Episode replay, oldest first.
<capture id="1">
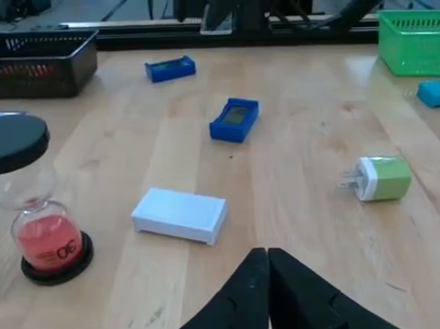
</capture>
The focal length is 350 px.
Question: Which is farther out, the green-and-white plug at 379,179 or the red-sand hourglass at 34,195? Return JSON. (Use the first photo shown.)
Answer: {"result": "green-and-white plug"}

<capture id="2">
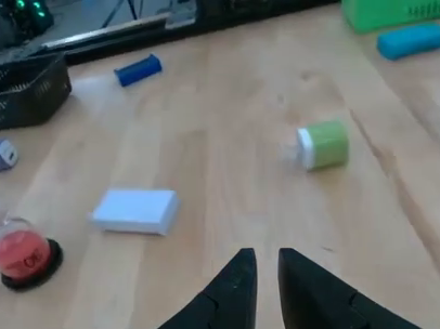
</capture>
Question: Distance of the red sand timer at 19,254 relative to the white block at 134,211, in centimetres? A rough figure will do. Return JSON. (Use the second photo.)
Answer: {"result_cm": 8}

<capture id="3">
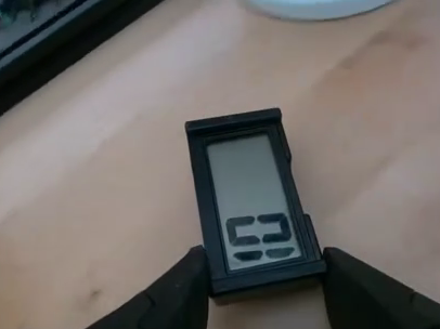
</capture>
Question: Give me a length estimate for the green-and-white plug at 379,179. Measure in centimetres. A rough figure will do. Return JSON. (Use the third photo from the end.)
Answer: {"result_cm": 5}

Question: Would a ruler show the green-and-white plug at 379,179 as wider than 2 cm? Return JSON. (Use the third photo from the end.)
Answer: {"result": true}

